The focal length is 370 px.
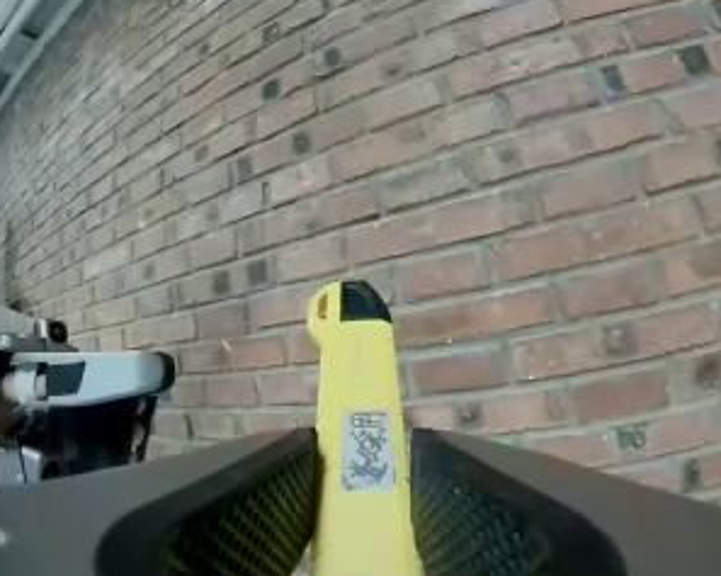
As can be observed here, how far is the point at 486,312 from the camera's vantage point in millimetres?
411

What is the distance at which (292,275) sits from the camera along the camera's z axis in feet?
1.713

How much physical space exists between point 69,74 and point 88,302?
0.807 meters

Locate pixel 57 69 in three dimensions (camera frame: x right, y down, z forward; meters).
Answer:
(-1.114, -0.765, 0.979)

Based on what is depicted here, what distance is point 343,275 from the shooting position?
0.489 m

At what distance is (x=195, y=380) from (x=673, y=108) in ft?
2.641

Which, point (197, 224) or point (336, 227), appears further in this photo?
point (197, 224)

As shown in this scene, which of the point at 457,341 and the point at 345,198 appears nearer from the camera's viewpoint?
the point at 457,341

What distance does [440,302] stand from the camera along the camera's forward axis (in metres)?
0.435

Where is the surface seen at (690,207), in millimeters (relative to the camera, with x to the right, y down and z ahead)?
(362, -81, 311)

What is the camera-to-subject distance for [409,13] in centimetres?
44.0

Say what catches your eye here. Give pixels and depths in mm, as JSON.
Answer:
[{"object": "knife", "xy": [362, 514], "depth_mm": 105}]

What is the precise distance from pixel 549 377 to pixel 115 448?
1.364 ft

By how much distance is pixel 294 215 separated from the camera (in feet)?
1.703

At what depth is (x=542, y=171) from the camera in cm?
38.1

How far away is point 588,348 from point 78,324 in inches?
41.62

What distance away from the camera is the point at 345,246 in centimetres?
48.8

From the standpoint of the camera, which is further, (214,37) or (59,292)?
(59,292)
